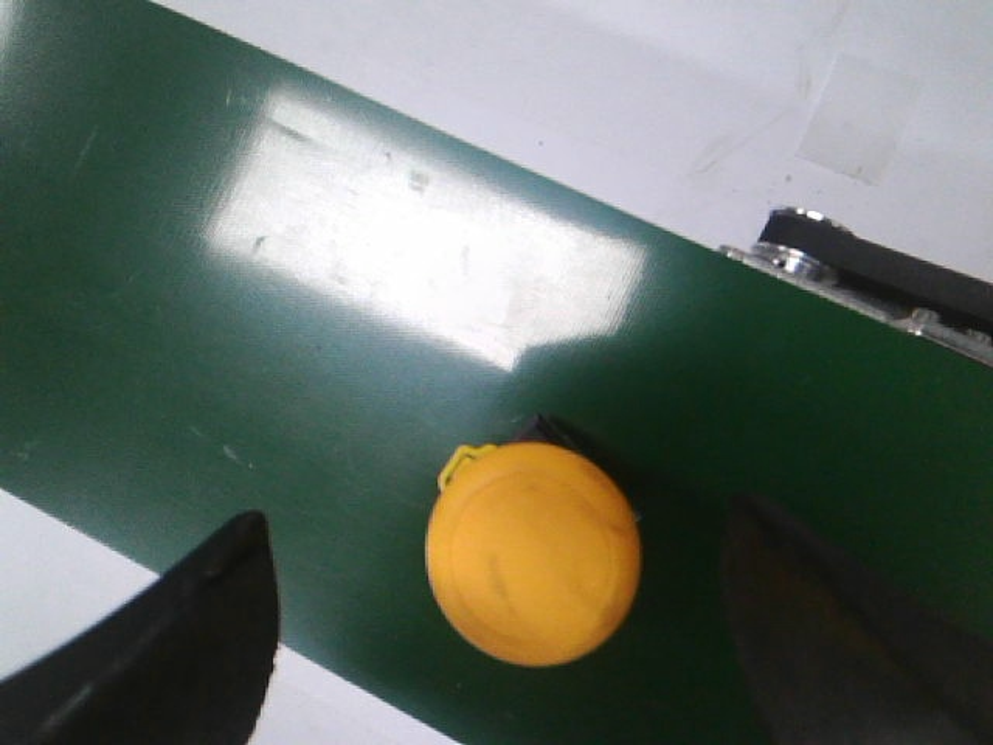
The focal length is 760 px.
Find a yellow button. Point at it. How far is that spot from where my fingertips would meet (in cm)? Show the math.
Where the fingertips would meet: at (511, 564), depth ≈ 11.7 cm
Yellow button: at (532, 531), depth ≈ 13.0 cm
Forward = object depth - fingertip depth = 13.0 - 11.7 = 1.3 cm
Right of the fingertips ≈ 0.4 cm
Down from the fingertips ≈ -0.2 cm
Distance = √(forward² + right² + down²) = √(1.3² + 0.4² + (-0.2)²) = 1.4 cm
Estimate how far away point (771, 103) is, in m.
0.275
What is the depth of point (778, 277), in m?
0.203
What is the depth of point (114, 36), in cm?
22.8
